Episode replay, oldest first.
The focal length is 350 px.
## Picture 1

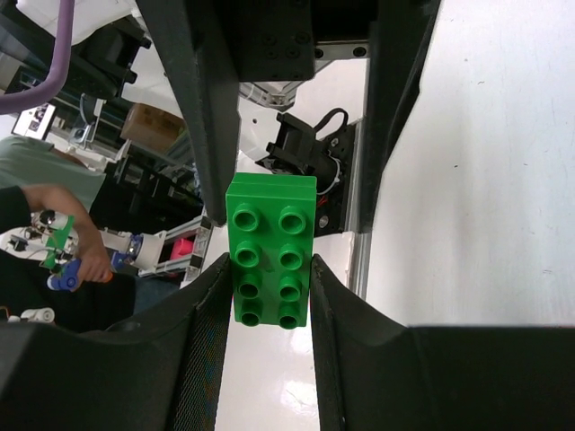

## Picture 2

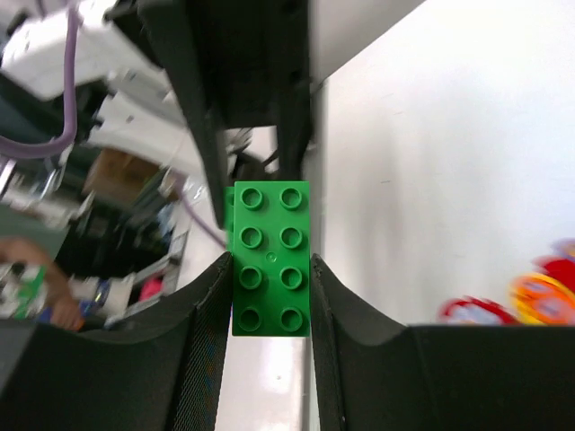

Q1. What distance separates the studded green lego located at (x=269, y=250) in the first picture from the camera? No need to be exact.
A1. 132 mm, roughly.

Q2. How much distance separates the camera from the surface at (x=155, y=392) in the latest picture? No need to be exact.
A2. About 62 mm from the camera.

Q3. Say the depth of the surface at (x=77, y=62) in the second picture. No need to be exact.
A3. Looks like 336 mm.

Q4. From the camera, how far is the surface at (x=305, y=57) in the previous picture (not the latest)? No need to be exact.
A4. That's 161 mm.

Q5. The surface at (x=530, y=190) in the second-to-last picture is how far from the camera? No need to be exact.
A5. About 344 mm.

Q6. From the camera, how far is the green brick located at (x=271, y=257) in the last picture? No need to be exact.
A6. 145 mm.

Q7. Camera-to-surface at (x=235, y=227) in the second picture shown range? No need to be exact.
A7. I'd estimate 148 mm.

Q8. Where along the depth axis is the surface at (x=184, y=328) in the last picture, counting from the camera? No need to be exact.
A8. The depth is 75 mm.

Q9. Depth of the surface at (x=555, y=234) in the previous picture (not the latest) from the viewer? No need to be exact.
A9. Looks like 315 mm.

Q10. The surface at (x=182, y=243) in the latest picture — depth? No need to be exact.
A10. Roughly 1007 mm.

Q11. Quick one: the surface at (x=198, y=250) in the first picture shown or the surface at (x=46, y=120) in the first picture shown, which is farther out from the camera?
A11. The surface at (x=46, y=120) in the first picture shown is the farther one.

